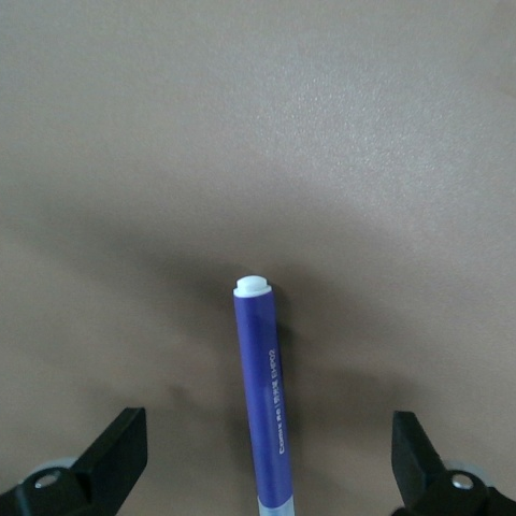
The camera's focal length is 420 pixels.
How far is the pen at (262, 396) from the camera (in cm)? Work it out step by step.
Actual span ≈ 1.5 cm
Opposite edges: (246, 398), (283, 394)
Span in the image = √((283 - 246)² + (398 - 394)²) = 37 px
Distance from the camera = focal length × actual span / span in the image = 420 × 1.5 / 37 = 17.0 cm
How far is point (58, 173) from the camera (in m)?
0.165
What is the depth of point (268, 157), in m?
0.161
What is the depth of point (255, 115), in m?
0.158
